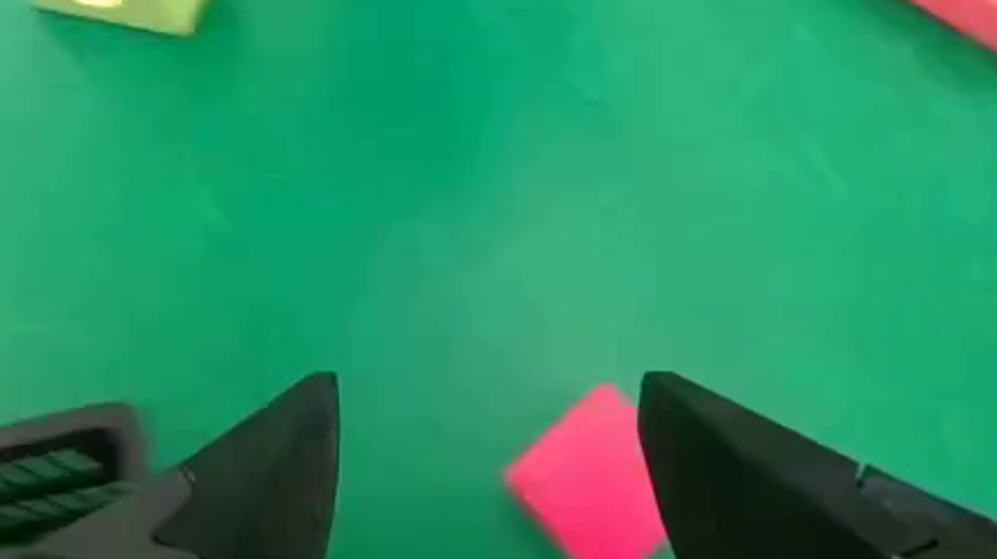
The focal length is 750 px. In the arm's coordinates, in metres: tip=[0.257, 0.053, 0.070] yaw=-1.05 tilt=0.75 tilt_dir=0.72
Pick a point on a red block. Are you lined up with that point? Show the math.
Red block: at (590, 486)
Where the gripper would land, going straight down: (518, 460)
Error right in the picture ~ 0.015 m
Error up in the picture ~ -0.008 m
Picture right, in the arm's axes = (cos(yaw), sin(yaw)) = (cos(-1.05), sin(-1.05)) = (0.498, -0.867)
Picture up, in the arm's axes = (-sin(yaw), cos(yaw)) = (0.867, 0.498)
Move = error right * picture right + error up * picture up = 0.015 * (0.498, -0.867) + (-0.008) * (0.867, 0.498) = (0.001, -0.017) m
Target = tip + move = (0.257, 0.053) + (0.001, -0.017) = (0.258, 0.036) m
Length of the move = sqrt(0.001**2 + (-0.017)**2) = 0.017 m
Lined up (within 0.02 m)? 0.017 < 0.02, so yes
